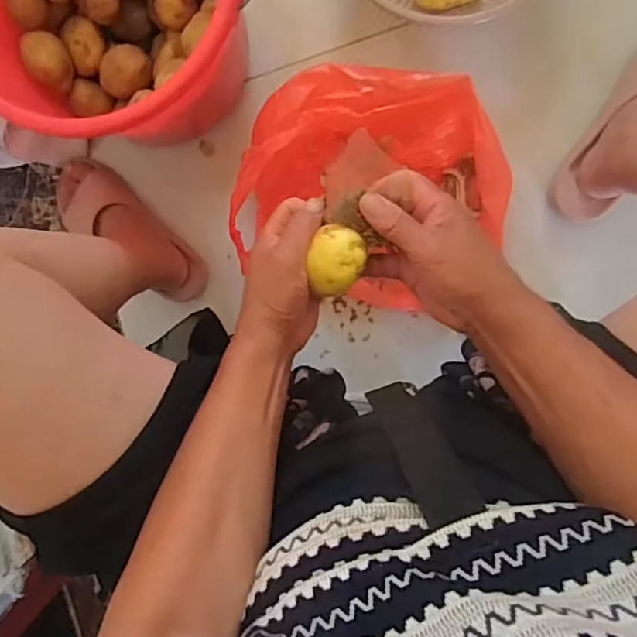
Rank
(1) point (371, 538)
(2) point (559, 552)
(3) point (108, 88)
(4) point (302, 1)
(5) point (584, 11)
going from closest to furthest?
(2) point (559, 552), (1) point (371, 538), (3) point (108, 88), (5) point (584, 11), (4) point (302, 1)

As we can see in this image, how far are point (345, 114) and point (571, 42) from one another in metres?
0.28

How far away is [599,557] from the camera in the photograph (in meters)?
0.28

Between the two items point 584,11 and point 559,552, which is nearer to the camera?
point 559,552

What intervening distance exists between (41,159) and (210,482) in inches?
21.11

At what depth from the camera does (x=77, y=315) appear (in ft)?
1.20

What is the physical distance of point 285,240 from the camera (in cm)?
40.3

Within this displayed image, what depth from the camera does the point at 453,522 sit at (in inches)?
11.75

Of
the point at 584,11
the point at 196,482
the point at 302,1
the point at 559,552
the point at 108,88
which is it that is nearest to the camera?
the point at 559,552

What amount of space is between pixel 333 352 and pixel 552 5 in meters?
0.48

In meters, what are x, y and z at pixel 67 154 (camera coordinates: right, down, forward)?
(-0.335, -0.219, 0.710)

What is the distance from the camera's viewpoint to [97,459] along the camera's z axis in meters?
0.35

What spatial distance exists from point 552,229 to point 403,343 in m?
0.23

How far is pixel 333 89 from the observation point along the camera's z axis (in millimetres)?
638

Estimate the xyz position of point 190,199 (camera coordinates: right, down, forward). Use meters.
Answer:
(-0.233, -0.216, 0.987)

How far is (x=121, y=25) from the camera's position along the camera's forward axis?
653 mm

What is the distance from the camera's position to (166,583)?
0.33 metres

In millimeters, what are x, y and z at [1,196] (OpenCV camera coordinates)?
(-448, -173, 744)

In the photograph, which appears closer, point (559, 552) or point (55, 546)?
point (559, 552)

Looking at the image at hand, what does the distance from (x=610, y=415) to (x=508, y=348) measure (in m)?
0.07

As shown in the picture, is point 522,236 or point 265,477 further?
point 522,236

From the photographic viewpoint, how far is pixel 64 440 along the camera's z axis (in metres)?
0.33

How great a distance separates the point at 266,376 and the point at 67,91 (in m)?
0.44
